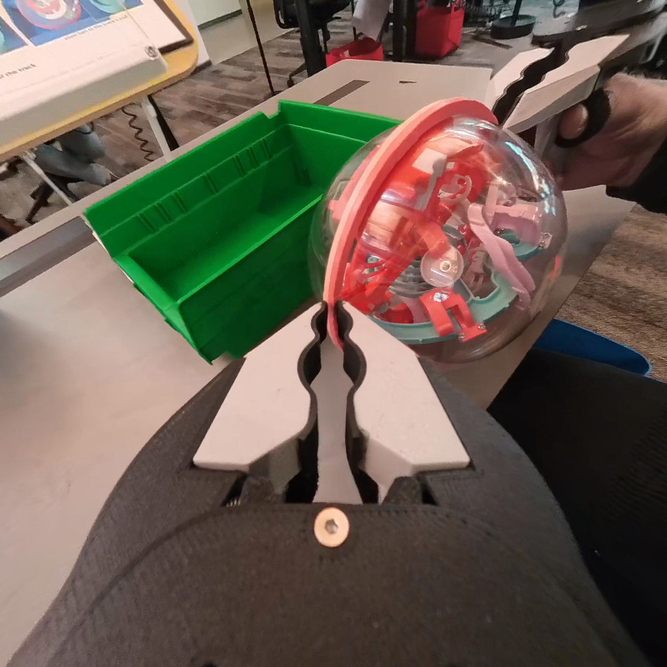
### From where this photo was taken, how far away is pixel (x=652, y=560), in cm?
14.0 cm, roughly.

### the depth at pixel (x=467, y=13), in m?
About 2.913 m.

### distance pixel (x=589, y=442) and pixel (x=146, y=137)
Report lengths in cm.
Just about 378.0 cm.

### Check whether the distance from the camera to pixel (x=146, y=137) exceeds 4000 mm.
no

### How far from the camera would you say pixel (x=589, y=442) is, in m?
0.249 m, roughly.

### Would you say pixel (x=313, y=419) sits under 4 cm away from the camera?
no

